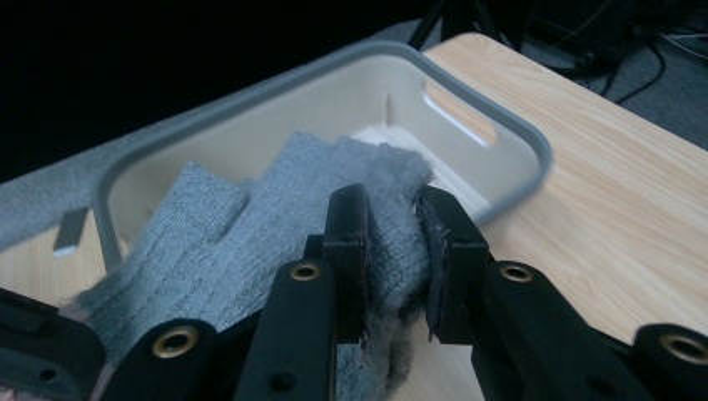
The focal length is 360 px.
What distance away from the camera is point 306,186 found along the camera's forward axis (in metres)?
0.122

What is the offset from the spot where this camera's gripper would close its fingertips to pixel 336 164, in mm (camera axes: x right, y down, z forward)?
(-15, -19, 11)

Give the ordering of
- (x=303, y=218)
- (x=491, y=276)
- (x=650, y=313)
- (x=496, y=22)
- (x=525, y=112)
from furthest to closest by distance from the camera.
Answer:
(x=496, y=22) > (x=525, y=112) > (x=650, y=313) > (x=303, y=218) > (x=491, y=276)

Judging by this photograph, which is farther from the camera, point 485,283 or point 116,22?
point 116,22

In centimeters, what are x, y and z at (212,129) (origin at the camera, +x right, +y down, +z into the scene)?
(-11.1, -5.6, 28.6)

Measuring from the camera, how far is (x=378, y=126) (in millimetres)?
376

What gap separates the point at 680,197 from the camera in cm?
29.5

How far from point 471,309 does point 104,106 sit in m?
1.207

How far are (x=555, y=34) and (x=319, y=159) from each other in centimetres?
144.4

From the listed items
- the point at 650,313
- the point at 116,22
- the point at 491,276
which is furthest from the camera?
the point at 116,22

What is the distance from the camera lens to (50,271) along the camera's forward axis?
0.312 m

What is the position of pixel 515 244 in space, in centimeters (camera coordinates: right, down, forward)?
(12.7, 3.5, 28.4)

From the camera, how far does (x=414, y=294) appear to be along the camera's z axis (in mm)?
84

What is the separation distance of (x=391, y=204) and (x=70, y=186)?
1.408 metres

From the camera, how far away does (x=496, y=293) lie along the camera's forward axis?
64mm

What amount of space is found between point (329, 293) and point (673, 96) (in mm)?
1631

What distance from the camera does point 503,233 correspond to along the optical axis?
0.277m

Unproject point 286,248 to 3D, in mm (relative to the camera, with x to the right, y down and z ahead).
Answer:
(-19, 14, 105)

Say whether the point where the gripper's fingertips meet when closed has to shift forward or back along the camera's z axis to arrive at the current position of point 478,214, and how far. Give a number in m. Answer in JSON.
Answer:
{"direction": "forward", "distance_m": 0.088}

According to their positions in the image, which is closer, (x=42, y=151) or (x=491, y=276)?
(x=491, y=276)

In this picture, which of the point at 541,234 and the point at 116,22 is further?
the point at 116,22

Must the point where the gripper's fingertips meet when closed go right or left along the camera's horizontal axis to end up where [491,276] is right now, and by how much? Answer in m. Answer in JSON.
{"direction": "right", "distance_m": 0.017}

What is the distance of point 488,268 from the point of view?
0.070m

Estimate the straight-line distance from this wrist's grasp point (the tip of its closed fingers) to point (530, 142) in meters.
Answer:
0.170

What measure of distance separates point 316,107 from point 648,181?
0.293m

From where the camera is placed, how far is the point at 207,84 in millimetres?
1110

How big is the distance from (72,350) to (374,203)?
0.078 m
